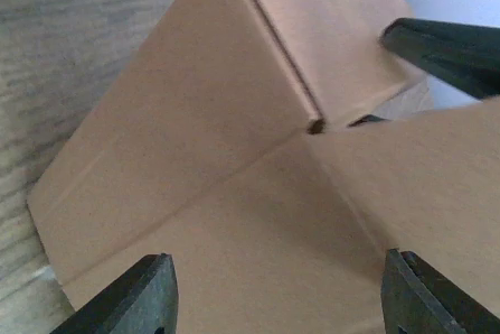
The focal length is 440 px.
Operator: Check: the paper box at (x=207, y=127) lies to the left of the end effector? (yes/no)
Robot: yes
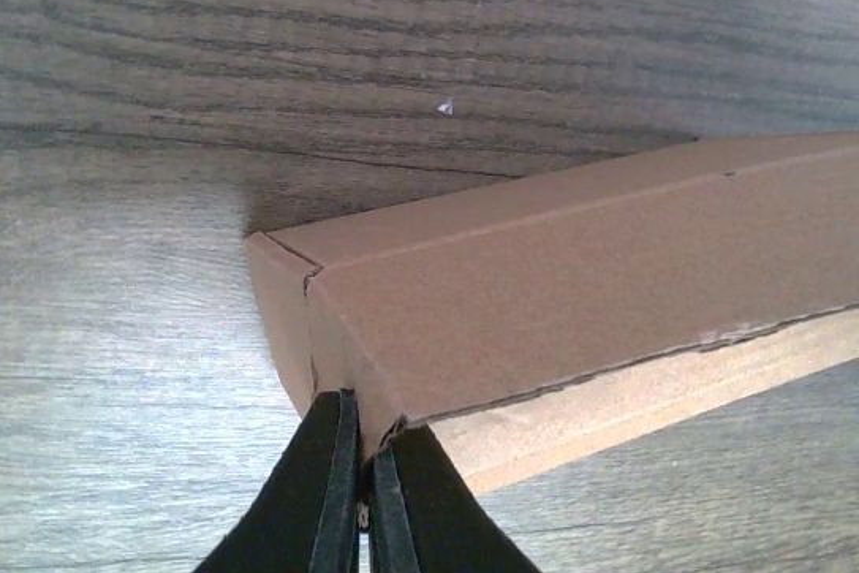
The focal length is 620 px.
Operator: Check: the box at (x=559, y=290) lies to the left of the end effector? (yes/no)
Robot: no
